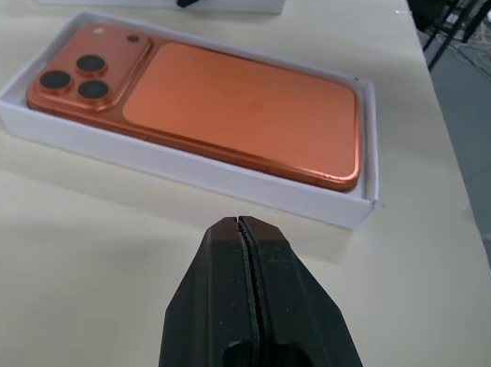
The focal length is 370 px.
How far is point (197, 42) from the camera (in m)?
0.197
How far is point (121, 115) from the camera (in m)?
0.155
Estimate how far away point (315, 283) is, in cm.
6.9
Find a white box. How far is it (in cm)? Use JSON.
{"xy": [332, 208], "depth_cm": 15.2}
